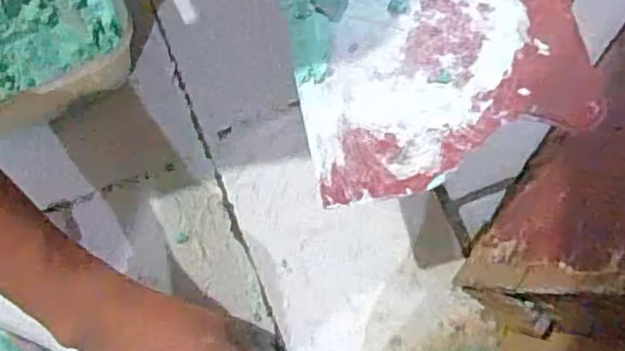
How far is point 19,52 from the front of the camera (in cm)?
42.8

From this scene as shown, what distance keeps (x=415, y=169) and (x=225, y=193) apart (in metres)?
0.169

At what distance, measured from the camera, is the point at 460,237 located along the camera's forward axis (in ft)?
1.322

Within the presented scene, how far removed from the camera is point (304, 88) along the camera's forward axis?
0.307m

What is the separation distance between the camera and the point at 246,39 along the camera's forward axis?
44.2 centimetres

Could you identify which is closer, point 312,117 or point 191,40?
point 312,117

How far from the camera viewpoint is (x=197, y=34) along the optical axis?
44.9 cm

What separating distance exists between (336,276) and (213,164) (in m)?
0.115

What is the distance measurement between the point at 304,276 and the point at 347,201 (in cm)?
13.4

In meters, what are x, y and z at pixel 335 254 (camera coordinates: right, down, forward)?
(0.014, 0.052, 0.414)

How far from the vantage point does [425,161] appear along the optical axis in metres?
0.307

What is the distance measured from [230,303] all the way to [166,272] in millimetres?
50

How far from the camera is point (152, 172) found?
0.436 meters

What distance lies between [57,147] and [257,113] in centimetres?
14.7

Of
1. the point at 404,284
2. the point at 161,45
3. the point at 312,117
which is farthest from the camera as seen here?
the point at 161,45

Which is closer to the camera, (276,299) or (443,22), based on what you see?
(443,22)

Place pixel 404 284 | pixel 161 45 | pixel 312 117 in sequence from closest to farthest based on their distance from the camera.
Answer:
1. pixel 312 117
2. pixel 404 284
3. pixel 161 45

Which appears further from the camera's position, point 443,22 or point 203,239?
point 203,239

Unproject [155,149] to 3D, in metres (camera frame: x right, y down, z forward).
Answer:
(-0.114, -0.019, 0.439)

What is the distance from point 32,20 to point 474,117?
324 mm

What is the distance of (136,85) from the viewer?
443 mm

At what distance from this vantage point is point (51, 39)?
1.430ft

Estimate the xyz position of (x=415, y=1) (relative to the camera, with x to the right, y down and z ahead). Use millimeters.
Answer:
(52, -90, 326)
